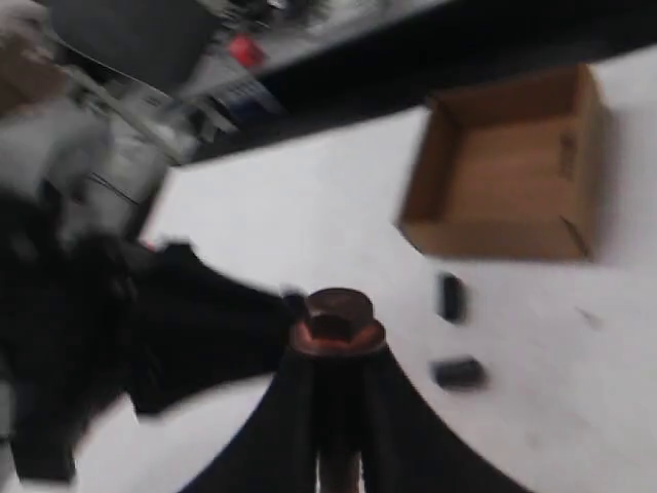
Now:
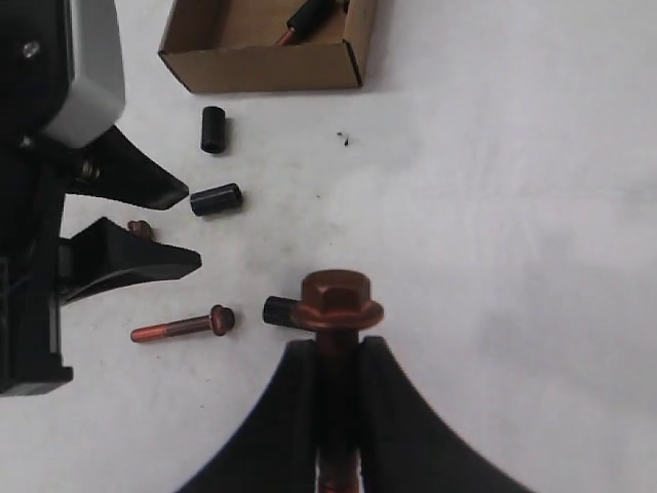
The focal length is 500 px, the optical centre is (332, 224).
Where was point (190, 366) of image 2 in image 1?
hidden
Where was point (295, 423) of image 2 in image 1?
on the gripper
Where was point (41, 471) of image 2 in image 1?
out of view
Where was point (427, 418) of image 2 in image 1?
on the gripper
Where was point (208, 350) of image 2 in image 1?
hidden
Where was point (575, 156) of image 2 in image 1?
out of view
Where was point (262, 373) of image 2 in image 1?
hidden
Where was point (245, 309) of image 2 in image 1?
hidden
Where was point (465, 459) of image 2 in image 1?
on the gripper
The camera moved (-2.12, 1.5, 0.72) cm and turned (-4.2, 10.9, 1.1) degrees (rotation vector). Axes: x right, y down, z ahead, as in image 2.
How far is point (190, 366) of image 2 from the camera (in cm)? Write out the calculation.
Same point in image 1: hidden, so can't triangulate
Depth ≈ 33.6 cm
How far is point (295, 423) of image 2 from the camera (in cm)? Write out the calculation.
Same point in image 1: it moves with the camera, so can't triangulate
Depth ≈ 8.2 cm
